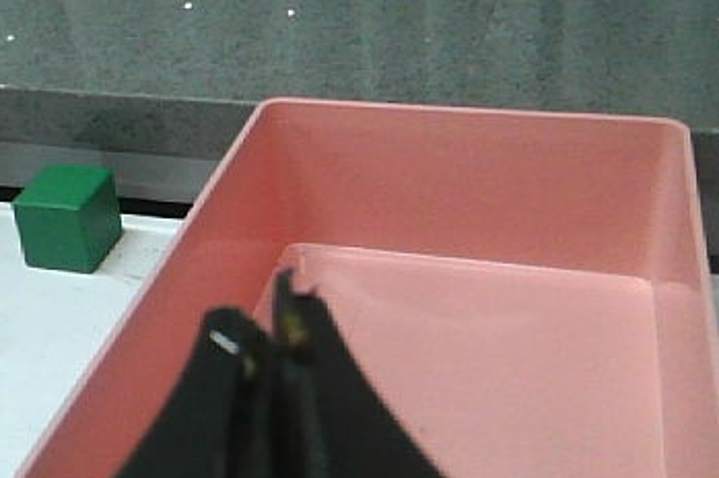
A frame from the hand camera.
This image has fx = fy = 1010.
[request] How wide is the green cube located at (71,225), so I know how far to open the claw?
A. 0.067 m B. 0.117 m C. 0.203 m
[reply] A
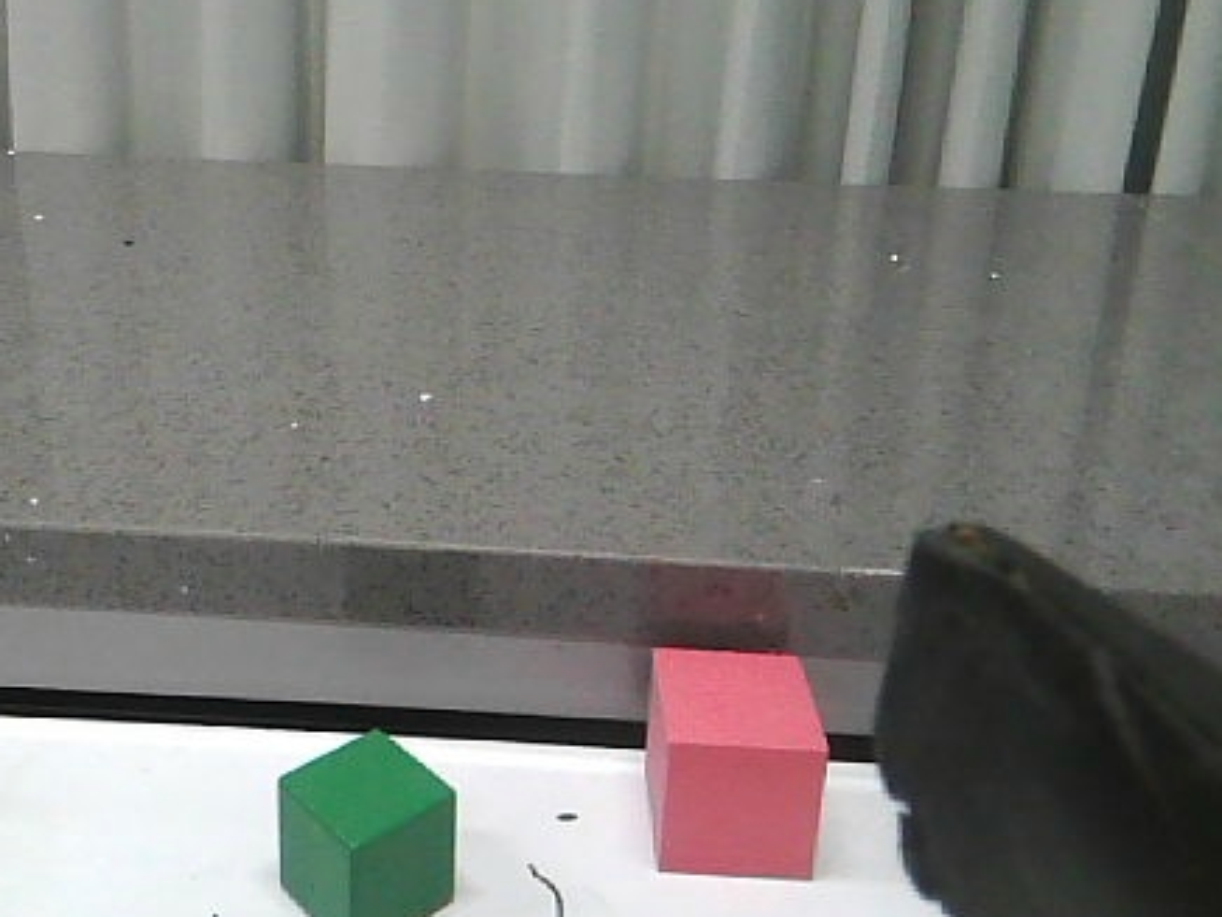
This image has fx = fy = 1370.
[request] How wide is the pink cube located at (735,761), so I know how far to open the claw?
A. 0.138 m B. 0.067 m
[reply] B
